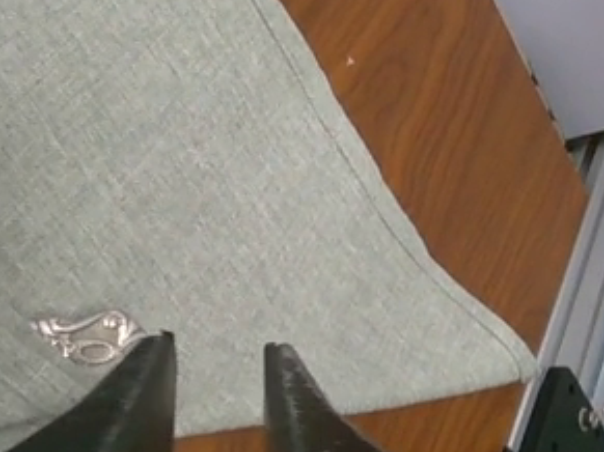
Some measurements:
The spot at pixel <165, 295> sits 270 millimeters from the camera.
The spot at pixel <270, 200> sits 315 millimeters from the camera.
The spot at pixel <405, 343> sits 360 millimeters from the camera.
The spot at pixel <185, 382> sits 267 millimeters from the camera.
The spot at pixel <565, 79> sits 566 millimeters from the camera.
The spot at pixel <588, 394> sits 498 millimeters from the camera.
